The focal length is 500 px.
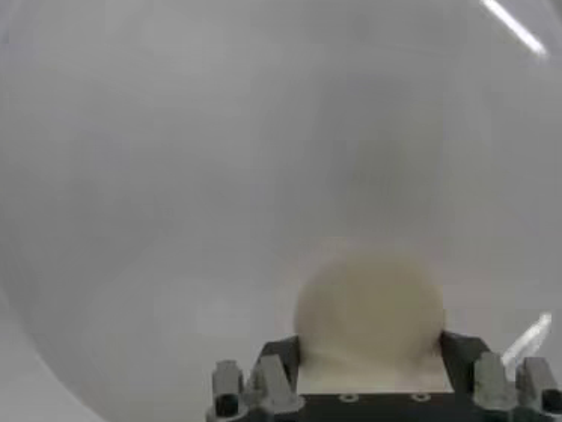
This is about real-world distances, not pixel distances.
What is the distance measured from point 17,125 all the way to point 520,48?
9.95 inches

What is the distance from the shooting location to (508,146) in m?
0.271

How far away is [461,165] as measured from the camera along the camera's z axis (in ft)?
0.895

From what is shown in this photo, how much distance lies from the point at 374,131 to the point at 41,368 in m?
0.211

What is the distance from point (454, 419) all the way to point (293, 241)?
0.465 ft

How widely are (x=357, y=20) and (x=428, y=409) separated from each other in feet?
0.653

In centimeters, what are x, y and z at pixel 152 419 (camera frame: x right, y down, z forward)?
(-6.5, 10.7, 25.9)

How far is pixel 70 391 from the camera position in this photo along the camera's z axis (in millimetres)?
251

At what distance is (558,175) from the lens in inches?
10.59

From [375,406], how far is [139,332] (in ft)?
0.485

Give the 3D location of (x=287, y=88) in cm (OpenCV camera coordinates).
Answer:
(0.4, -6.4, 26.3)

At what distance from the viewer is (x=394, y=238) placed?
0.273 metres

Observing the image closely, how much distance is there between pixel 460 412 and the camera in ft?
0.477

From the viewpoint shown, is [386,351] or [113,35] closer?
[386,351]

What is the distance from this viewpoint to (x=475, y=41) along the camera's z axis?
0.864 feet

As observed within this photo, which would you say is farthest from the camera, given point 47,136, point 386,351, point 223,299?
point 223,299

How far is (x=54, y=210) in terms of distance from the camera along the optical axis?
0.250m

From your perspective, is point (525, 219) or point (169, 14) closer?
point (169, 14)

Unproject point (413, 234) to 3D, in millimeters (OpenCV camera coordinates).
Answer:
(75, 13, 274)

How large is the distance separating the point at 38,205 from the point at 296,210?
12.2 centimetres

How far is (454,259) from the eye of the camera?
276 mm

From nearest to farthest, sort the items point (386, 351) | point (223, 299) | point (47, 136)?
point (386, 351)
point (47, 136)
point (223, 299)

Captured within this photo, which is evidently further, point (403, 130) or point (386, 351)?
point (403, 130)
